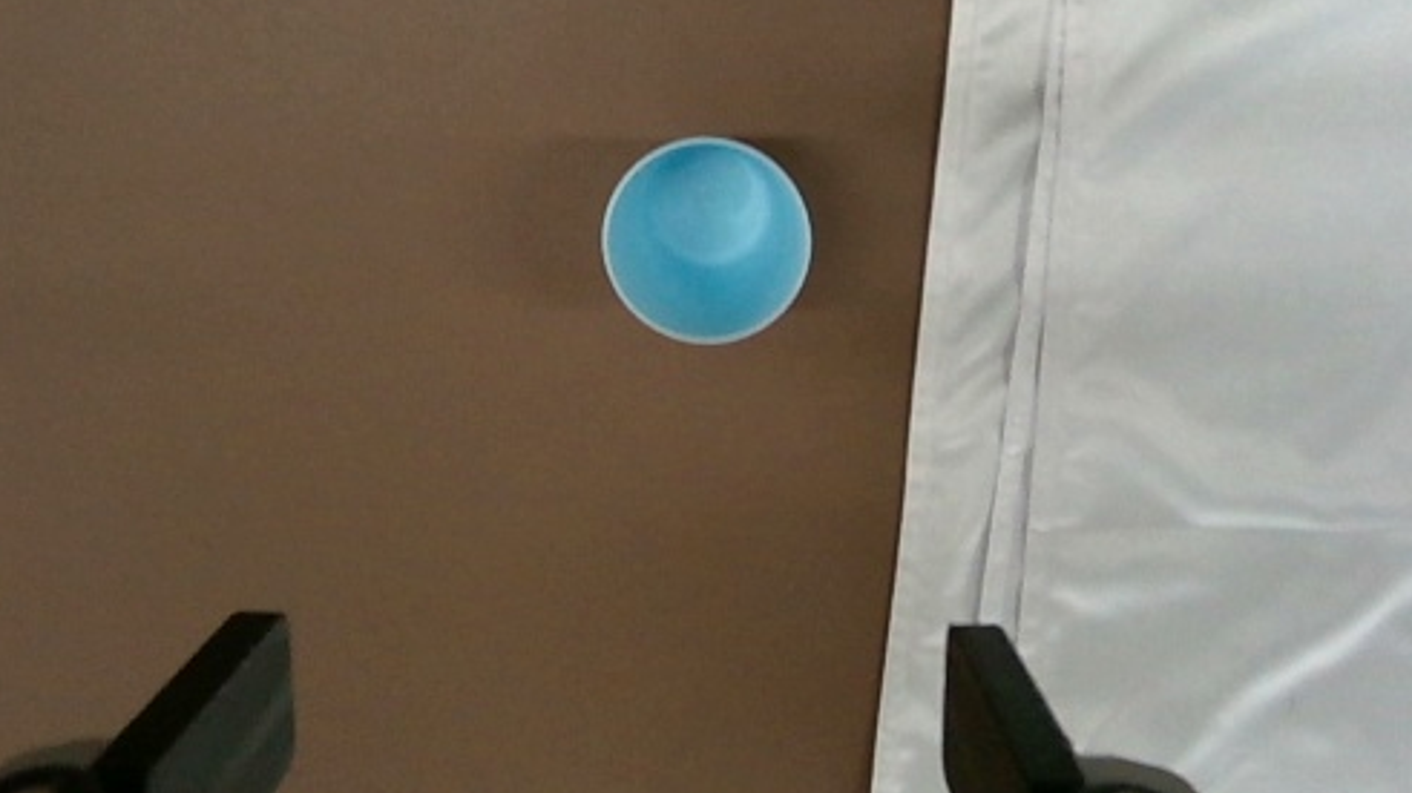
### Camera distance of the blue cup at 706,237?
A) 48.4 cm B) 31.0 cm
A

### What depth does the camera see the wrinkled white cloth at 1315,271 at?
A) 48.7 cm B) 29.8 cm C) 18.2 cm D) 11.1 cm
A

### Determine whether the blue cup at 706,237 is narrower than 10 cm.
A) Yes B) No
A

